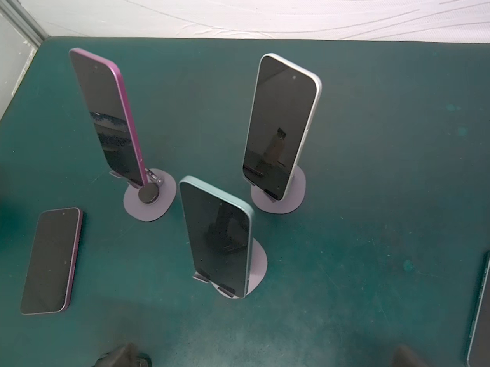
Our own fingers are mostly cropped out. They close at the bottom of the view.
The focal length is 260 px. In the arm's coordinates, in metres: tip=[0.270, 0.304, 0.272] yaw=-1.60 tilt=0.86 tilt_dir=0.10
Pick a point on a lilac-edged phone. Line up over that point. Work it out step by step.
Lilac-edged phone: at (98, 74)
Going straight down, the gripper lands at: (289, 337)
Error right in the image ≈ -0.179 m
Error up in the image ≈ 0.234 m
Image right, in the arm's axes = (cos(yaw), sin(yaw)) = (cos(-1.60), sin(-1.60)) = (-0.029, -1.000)
Image up, in the arm's axes = (-sin(yaw), cos(yaw)) = (1.000, -0.029)
Move = error right * image right + error up * image up = -0.179 * (-0.029, -1.000) + 0.234 * (1.000, -0.029) = (0.239, 0.172) m
Goal = tip + move = (0.270, 0.304) + (0.239, 0.172) = (0.509, 0.476) m
Length of the move = sqrt(0.239^2 + 0.172^2) = 0.294 m
Lined up before the move (within 0.02 m)? 0.294 >= 0.02, so no
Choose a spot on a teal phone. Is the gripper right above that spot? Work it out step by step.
Teal phone: at (217, 214)
Going straight down, the gripper lands at: (289, 337)
Error right in the image ≈ -0.051 m
Error up in the image ≈ 0.095 m
Image right, in the arm's axes = (cos(yaw), sin(yaw)) = (cos(-1.60), sin(-1.60)) = (-0.029, -1.000)
Image up, in the arm's axes = (-sin(yaw), cos(yaw)) = (1.000, -0.029)
Move = error right * image right + error up * image up = -0.051 * (-0.029, -1.000) + 0.095 * (1.000, -0.029) = (0.096, 0.048) m
Goal = tip + move = (0.270, 0.304) + (0.096, 0.048) = (0.366, 0.352) m
Length of the move = sqrt(0.096^2 + 0.048^2) = 0.107 m
Lined up (within 0.02 m)? 0.107 >= 0.02, so no
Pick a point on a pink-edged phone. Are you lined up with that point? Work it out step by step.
Pink-edged phone: at (46, 293)
Going straight down, the gripper lands at: (289, 337)
Error right in the image ≈ -0.356 m
Error up in the image ≈ 0.051 m
Image right, in the arm's axes = (cos(yaw), sin(yaw)) = (cos(-1.60), sin(-1.60)) = (-0.029, -1.000)
Image up, in the arm's axes = (-sin(yaw), cos(yaw)) = (1.000, -0.029)
Move = error right * image right + error up * image up = -0.356 * (-0.029, -1.000) + 0.051 * (1.000, -0.029) = (0.061, 0.355) m
Goal = tip + move = (0.270, 0.304) + (0.061, 0.355) = (0.331, 0.659) m
Length of the move = sqrt(0.061^2 + 0.355^2) = 0.360 m
Lined up (within 0.02 m)? 0.360 >= 0.02, so no
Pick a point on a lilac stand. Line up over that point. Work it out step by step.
Lilac stand: at (147, 213)
Going straight down, the gripper lands at: (289, 337)
Error right in the image ≈ -0.218 m
Error up in the image ≈ 0.167 m
Image right, in the arm's axes = (cos(yaw), sin(yaw)) = (cos(-1.60), sin(-1.60)) = (-0.029, -1.000)
Image up, in the arm's axes = (-sin(yaw), cos(yaw)) = (1.000, -0.029)
Move = error right * image right + error up * image up = -0.218 * (-0.029, -1.000) + 0.167 * (1.000, -0.029) = (0.173, 0.213) m
Goal = tip + move = (0.270, 0.304) + (0.173, 0.213) = (0.443, 0.517) m
Length of the move = sqrt(0.173^2 + 0.213^2) = 0.274 m
Lined up before the move (within 0.02 m)? 0.274 >= 0.02, so no
